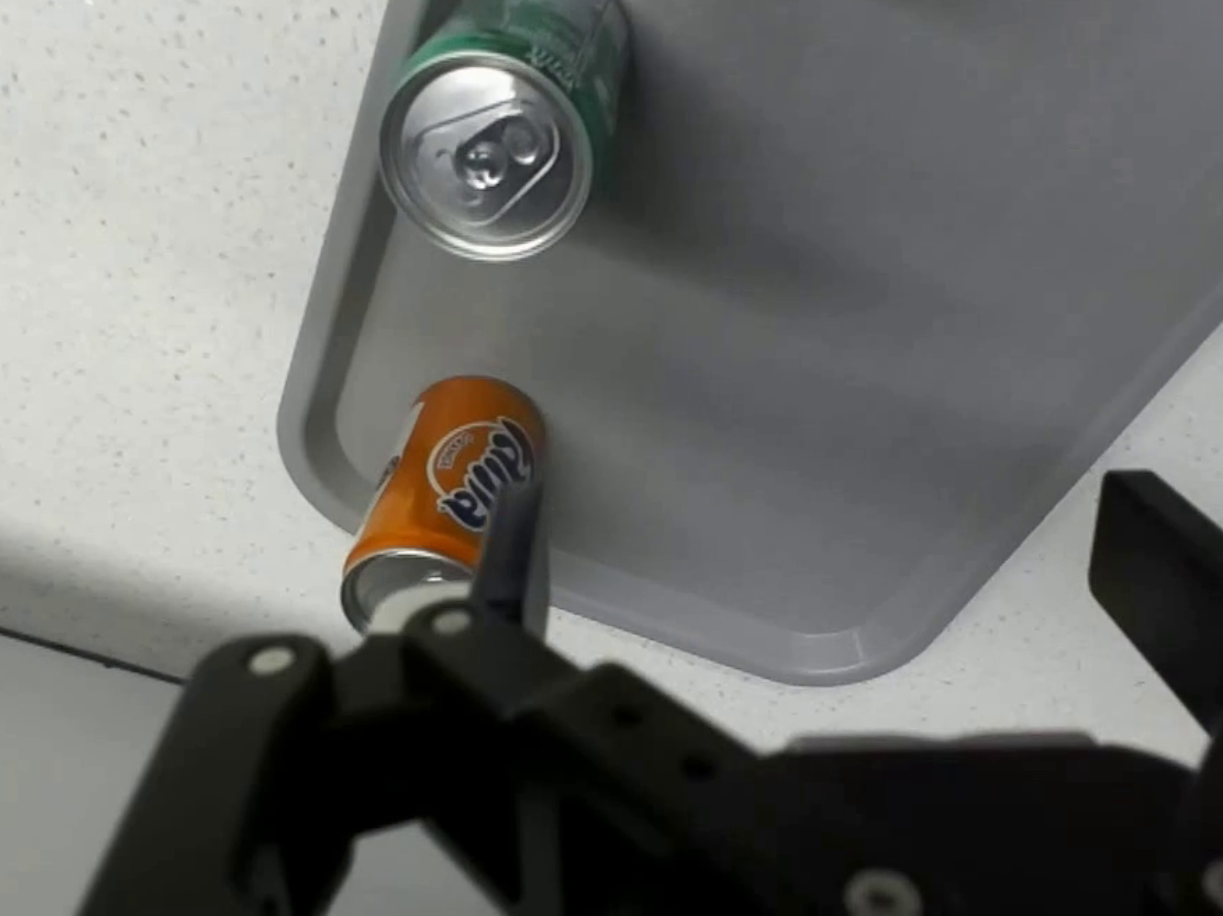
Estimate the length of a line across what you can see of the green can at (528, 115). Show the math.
True size ≈ 5.2 cm
Edge pixels: (412, 57), (608, 155)
Apparent size = sqrt((608 - 412)^2 + (155 - 57)^2) = 219 px
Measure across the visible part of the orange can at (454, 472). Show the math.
True size ≈ 11.2 cm
Edge pixels: (359, 629), (509, 384)
Apparent size = sqrt((509 - 359)^2 + (629 - 384)^2) = 287 px
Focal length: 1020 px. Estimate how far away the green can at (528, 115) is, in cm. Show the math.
Depth = focal length * true size / apparent size = 1020 * 5.2 / 219 = 24.2 cm
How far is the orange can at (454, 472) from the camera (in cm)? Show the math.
Depth = focal length * true size / apparent size = 1020 * 11.2 / 287 = 39.8 cm
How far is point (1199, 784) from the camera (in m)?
0.078
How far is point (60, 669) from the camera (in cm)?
52.3
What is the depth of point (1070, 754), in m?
0.093
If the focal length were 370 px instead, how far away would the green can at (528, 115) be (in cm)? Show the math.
Depth = focal length * true size / apparent size = 370 * 5.2 / 219 = 8.8 cm
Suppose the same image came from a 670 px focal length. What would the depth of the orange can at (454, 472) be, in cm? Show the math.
Depth = focal length * true size / apparent size = 670 * 11.2 / 287 = 26.1 cm
